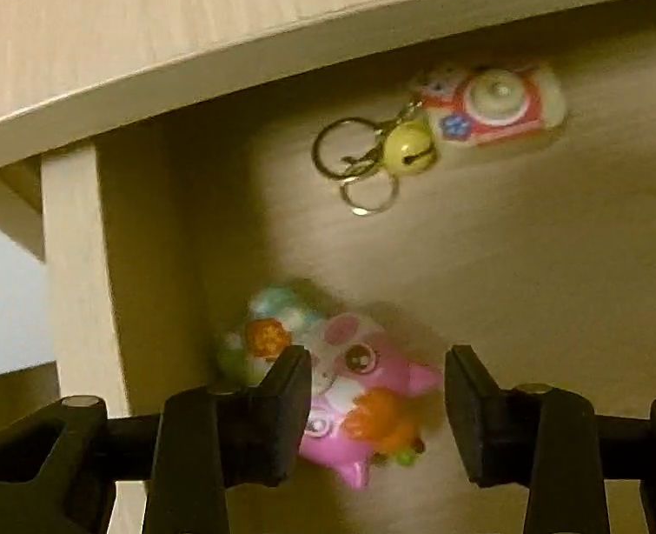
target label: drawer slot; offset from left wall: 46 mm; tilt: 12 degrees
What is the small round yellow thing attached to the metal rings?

A small bell

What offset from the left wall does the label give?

46 mm

What's the depth to the pink pig toy at (352, 399)? Tell me briefly.

Estimated at 7 in.

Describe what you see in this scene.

An open, light wood-coloured drawer holds a few small, colourful items. Near the back is a keychain with metal rings, and nearer the gripper is a shiny pink animal-faced toy with orange and blue-green parts around it. Two black gripper fingers reach in from the bottom of the view.

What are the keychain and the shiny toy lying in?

An open wooden drawer

